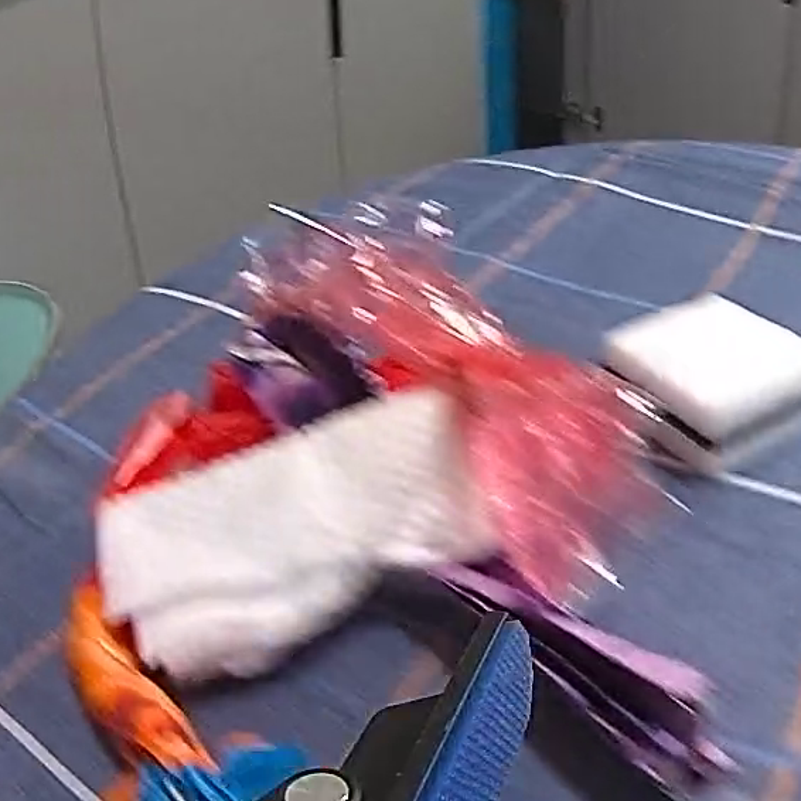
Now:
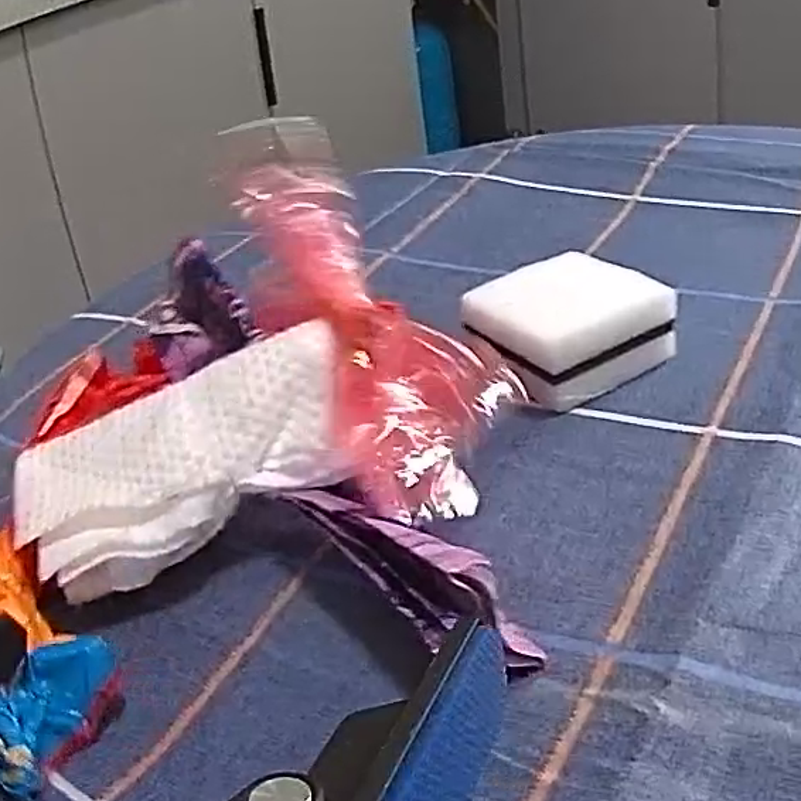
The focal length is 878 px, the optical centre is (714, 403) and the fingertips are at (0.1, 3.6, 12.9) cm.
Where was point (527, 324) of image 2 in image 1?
[684, 382]
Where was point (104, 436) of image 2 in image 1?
[208, 495]
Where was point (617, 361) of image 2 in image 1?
[773, 430]
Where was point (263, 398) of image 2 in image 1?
[397, 463]
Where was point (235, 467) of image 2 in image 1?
[367, 539]
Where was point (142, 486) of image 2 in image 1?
[259, 556]
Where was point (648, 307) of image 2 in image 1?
out of view
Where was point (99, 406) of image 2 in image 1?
[196, 455]
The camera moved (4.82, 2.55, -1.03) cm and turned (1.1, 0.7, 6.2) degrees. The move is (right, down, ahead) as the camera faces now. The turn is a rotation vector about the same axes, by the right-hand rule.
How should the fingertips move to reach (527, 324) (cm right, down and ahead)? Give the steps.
In image 1: (684, 382)
Lens distortion: small
With the camera's turn undone = (684, 382) rotated by (-1.1, -0.7, -6.2) degrees = (672, 403)
Parallax in x = 672 - 527 = 145 px
Pixels from centre = 672 - 714 = -42 px
Depth = (focal length * move right - pixels from centre * move ahead) / parallax = (878 * 4.82 - (-42) * (-1.03)) / 145 = (4231.96 - 43.26) / 145 = 4188.7 / 145 = 28.9 cm
Right of the camera = (x - centre x) * depth / focal length = (527 - 714) * 28.9 / 878 = -6.2 cm
Down from the camera = (y - centre y) * depth / focal length = (324 - 403) * 28.9 / 878 = -2.6 cm
From the fingertips = (right, down, depth) - fingertips = (-6.2, -2.6, 28.9) - (0.1, 3.6, 12.9) = (-6.3, -6.2, 16.0) cm
Between the fingers? no
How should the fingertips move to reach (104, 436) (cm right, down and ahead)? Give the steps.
In image 1: (208, 495)
Lens distortion: too large to triangulate
Estimated depth ≈ 20.3 cm
Right of the camera ≈ -17.2 cm
Down from the camera ≈ 0.9 cm
From the fingertips = (right, down, depth) - fingertips = (-17.2, 0.9, 20.3) - (0.1, 3.6, 12.9) = (-17.3, -2.7, 7.4) cm
Between the fingers? no
